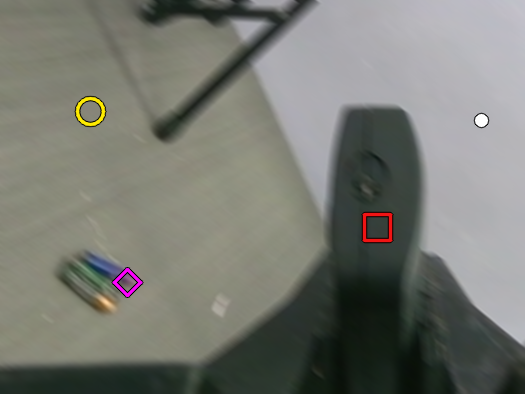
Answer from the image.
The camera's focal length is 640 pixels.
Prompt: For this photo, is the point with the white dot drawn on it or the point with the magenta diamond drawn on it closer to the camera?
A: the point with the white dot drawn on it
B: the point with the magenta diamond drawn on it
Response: B

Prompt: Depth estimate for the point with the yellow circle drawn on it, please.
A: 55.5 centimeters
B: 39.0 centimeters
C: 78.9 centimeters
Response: A

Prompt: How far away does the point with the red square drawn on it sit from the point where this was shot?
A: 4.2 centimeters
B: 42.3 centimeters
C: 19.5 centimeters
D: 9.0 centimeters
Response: D

